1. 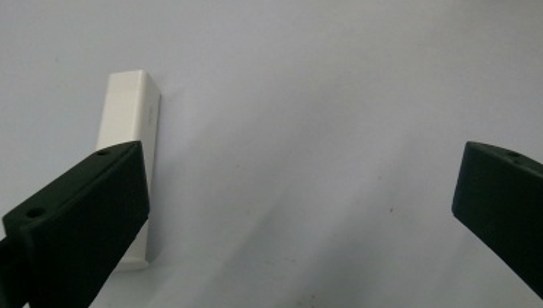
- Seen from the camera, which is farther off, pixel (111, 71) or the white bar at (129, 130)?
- pixel (111, 71)
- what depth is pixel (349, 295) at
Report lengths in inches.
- approximately 4.9 in
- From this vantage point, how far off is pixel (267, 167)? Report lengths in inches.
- approximately 5.9 in
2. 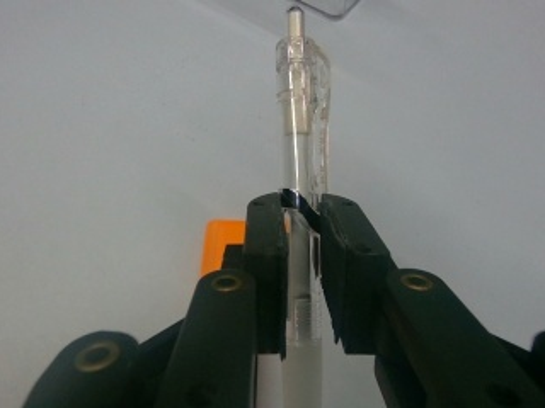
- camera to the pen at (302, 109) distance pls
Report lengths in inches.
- approximately 3.9 in
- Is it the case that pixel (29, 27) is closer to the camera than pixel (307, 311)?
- no
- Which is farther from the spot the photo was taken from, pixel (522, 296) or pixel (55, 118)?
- pixel (55, 118)
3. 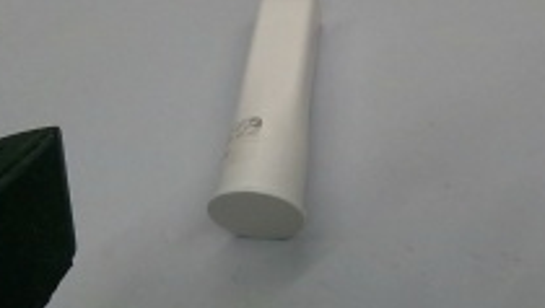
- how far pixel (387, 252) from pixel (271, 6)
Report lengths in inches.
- approximately 3.6 in
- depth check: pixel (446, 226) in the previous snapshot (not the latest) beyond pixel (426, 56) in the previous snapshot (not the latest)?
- no
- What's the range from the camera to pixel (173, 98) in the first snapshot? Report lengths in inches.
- approximately 6.7 in
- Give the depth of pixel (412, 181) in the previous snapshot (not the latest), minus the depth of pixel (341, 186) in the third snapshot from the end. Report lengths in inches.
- 1.9 in
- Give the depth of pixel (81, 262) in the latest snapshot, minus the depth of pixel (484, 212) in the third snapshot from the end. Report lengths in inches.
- 3.7 in
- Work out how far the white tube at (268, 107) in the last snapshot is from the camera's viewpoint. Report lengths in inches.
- approximately 6.6 in
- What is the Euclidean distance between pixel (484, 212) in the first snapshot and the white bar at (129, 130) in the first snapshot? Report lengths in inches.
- approximately 5.3 in
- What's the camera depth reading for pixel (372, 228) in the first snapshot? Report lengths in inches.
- approximately 5.3 in
